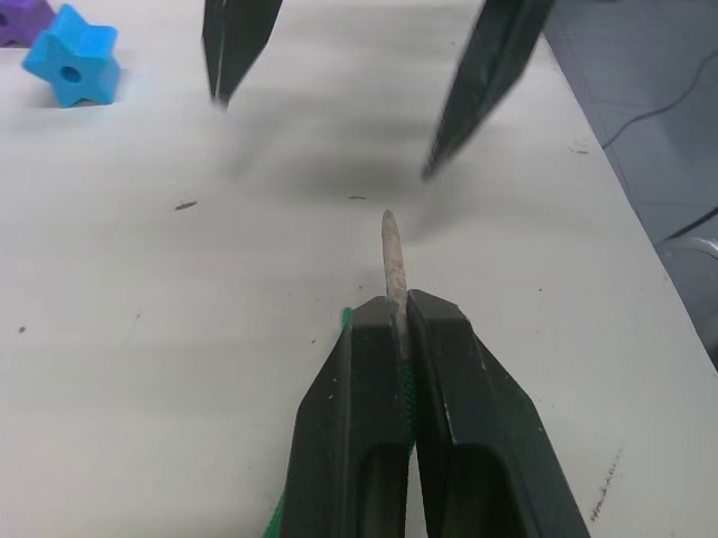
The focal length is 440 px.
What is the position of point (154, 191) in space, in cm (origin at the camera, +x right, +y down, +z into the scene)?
(-7.5, -2.9, 16.3)

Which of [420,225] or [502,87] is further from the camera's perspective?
[420,225]

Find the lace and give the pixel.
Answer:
[392,263]

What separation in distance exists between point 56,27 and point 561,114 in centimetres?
21.4

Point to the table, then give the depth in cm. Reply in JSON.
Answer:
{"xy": [169, 337], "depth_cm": 12.9}

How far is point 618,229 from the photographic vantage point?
0.164 meters

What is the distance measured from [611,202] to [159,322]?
168mm

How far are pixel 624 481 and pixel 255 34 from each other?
16.1 cm

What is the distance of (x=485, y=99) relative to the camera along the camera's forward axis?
0.113 m

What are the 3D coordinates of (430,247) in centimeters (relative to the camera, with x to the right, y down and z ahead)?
(2.4, -0.7, 15.0)

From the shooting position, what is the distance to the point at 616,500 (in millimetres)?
108

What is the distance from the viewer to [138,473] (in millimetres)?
108

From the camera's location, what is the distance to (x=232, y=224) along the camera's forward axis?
0.507 ft

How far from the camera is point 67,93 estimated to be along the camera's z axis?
186 millimetres

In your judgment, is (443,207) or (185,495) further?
(443,207)

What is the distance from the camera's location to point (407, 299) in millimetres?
96

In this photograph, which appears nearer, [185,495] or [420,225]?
[185,495]

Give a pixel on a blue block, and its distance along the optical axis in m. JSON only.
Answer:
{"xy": [73, 67], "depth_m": 0.182}

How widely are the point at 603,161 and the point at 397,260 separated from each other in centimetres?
11.5

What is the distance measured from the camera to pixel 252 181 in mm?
167
